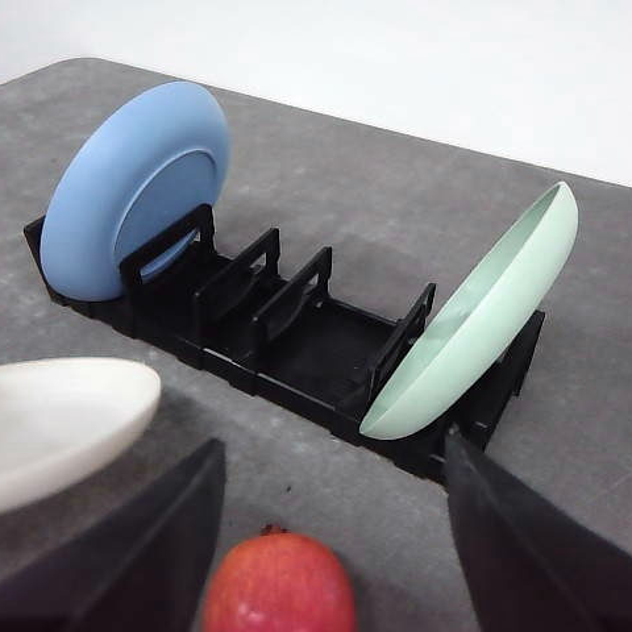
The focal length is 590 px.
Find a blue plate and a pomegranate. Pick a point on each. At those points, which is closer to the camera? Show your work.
Blue plate: pixel (154, 163), depth: about 41.5 cm
Pomegranate: pixel (279, 582), depth: about 28.2 cm
Depths: 28.2 < 41.5
Closer: pomegranate
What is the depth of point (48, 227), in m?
0.401
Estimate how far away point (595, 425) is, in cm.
44.0
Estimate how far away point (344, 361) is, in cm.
48.0
